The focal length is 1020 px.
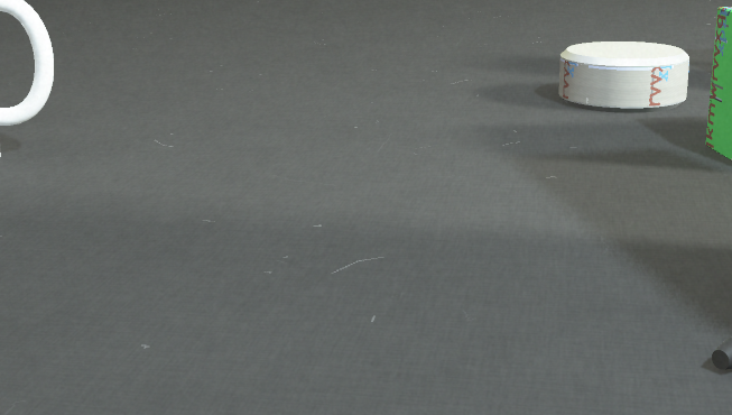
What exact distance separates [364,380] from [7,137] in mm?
398

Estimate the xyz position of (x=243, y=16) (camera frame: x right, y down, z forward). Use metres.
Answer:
(-0.142, -0.222, 1.195)

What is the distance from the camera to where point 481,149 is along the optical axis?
578 mm

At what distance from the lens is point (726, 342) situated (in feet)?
1.016

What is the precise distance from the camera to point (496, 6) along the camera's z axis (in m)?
1.250

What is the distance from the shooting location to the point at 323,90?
0.754 metres

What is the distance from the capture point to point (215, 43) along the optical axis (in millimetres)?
992

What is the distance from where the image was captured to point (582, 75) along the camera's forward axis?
667 millimetres

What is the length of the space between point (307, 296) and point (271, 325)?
0.028m

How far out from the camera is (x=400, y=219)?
46.0 cm

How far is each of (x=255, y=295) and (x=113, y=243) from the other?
0.295 feet

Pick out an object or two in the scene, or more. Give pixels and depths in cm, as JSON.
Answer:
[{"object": "can", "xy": [623, 76], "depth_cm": 65.2}]

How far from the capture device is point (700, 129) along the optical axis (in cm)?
61.5

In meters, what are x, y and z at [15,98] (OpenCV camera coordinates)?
(-0.255, -0.079, 0.746)
